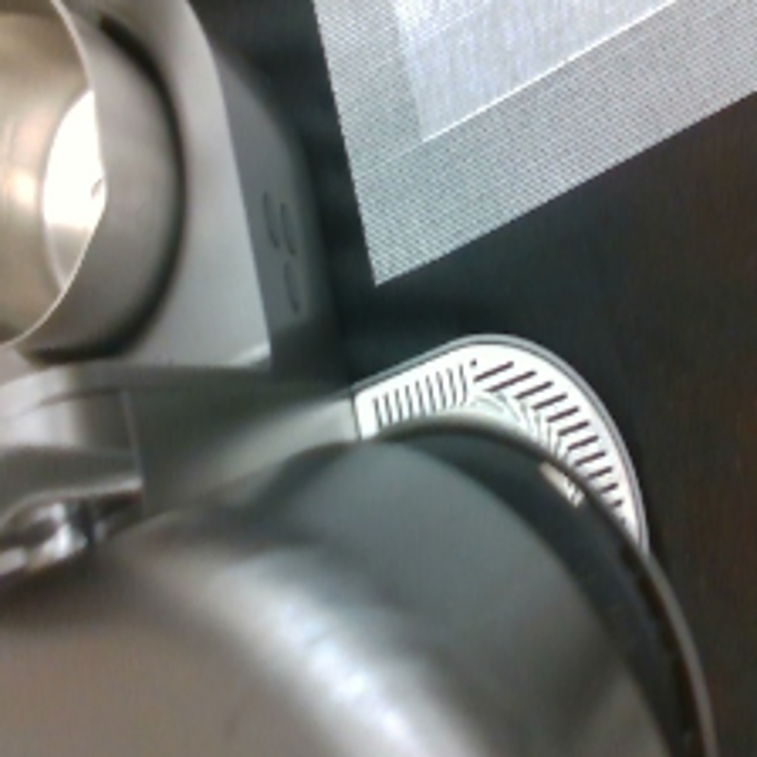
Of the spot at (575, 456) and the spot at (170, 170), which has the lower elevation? the spot at (575, 456)
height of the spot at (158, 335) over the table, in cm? 13.3 centimetres
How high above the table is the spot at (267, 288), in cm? 12.1 centimetres
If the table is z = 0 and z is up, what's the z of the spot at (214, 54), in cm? 12.8 centimetres
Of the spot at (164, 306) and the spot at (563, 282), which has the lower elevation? the spot at (563, 282)
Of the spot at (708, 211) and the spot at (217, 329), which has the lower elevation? the spot at (708, 211)
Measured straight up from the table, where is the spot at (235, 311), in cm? 13.3 centimetres
